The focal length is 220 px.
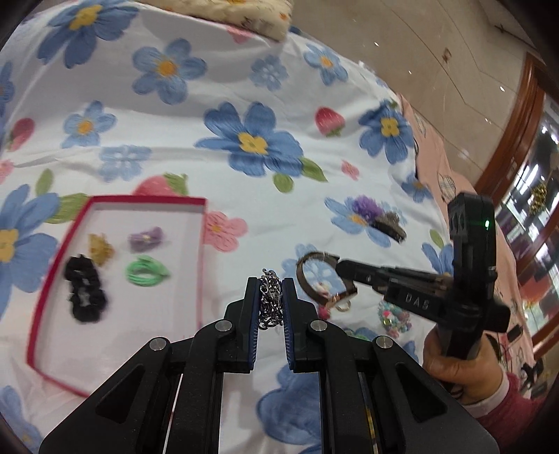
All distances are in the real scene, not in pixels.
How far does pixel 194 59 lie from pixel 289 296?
0.55 meters

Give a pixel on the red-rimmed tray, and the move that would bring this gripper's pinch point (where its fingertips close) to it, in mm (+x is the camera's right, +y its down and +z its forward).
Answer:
(197, 265), offset (-92, 10, 133)

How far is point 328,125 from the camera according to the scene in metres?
0.62

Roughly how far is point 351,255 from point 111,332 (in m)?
0.38

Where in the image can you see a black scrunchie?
(84,292)

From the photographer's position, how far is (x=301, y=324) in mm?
78

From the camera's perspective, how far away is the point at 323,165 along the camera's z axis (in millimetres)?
571

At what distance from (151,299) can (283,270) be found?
0.18 m

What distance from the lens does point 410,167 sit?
623 millimetres

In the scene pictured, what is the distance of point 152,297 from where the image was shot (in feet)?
0.71

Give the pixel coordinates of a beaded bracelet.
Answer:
(393, 318)

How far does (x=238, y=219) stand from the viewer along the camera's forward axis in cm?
34.1

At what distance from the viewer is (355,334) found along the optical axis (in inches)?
9.51

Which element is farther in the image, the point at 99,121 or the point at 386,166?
the point at 386,166

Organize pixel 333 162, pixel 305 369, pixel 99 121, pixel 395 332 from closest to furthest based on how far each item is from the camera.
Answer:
pixel 305 369 < pixel 395 332 < pixel 99 121 < pixel 333 162

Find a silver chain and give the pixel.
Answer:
(270, 305)

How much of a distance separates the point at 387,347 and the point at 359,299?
263 mm

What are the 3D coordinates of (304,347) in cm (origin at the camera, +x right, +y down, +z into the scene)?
(1.2, 4.1, 6.7)

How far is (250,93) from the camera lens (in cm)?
49.2

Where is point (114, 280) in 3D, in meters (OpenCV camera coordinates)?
(-0.195, 0.064, 0.214)

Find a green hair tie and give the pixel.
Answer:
[145,274]

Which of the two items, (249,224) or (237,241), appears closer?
(237,241)

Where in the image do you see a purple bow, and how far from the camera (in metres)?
[147, 238], 0.252 metres
